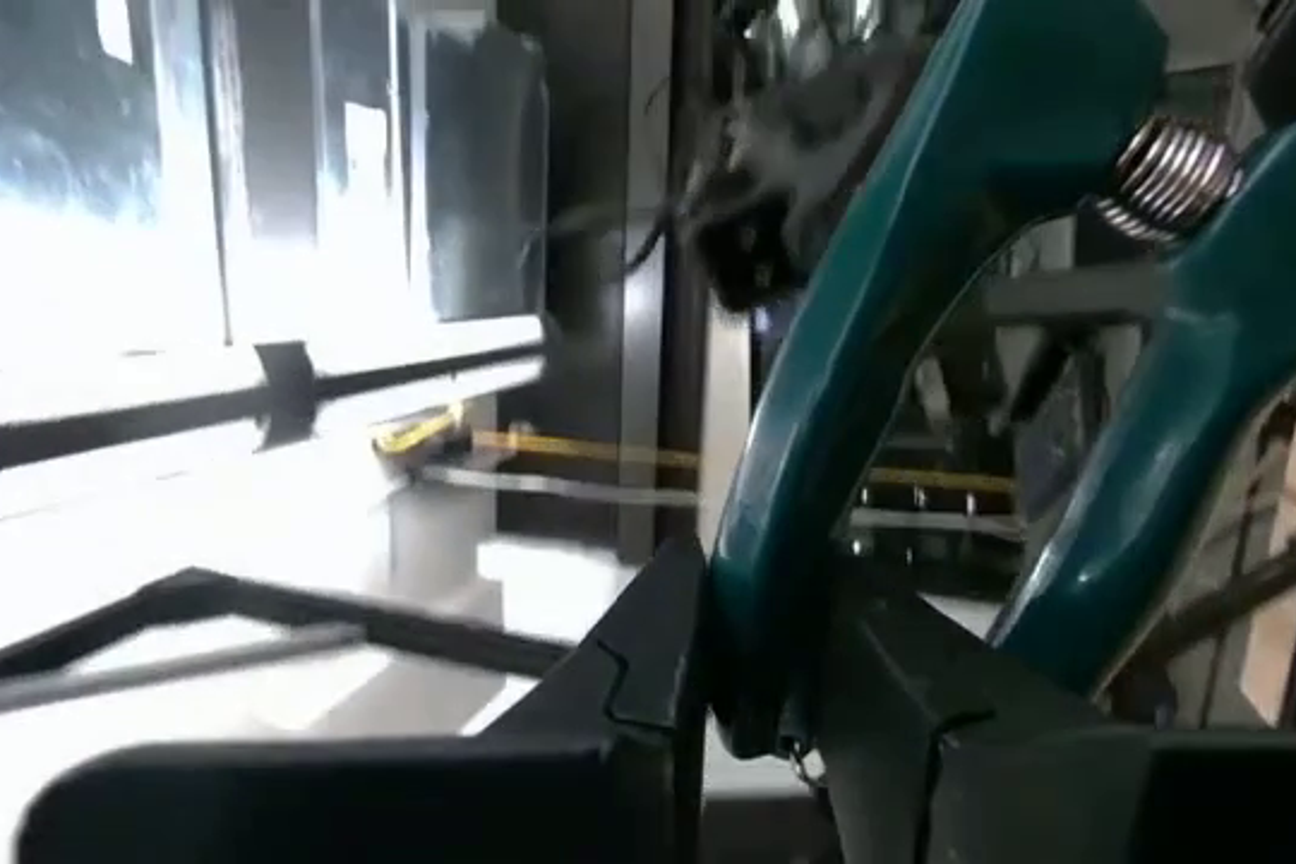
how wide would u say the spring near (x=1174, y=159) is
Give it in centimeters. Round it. 1 cm
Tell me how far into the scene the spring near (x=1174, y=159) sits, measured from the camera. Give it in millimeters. 77 mm
